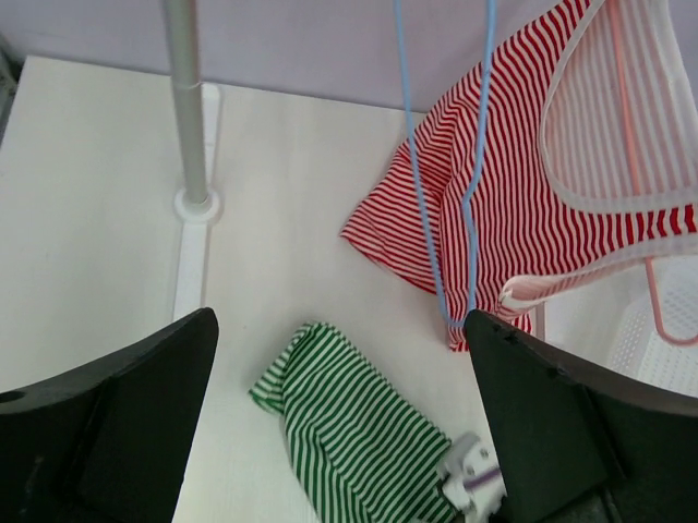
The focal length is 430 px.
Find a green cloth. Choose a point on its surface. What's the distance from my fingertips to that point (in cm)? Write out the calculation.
Where the fingertips would meet: pixel (345, 320), depth ≈ 14.9 cm
Green cloth: pixel (366, 452), depth ≈ 49.4 cm
Ahead = object depth - fingertip depth = 49.4 - 14.9 = 34.5 cm
Right of the fingertips ≈ 2.1 cm
Down from the fingertips ≈ 19.9 cm
Straight-line distance = √(ahead² + right² + down²) = √(34.5² + 2.1² + 19.9²) = 39.9 cm
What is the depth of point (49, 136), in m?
0.544
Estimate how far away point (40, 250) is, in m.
0.501
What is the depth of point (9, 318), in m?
0.472
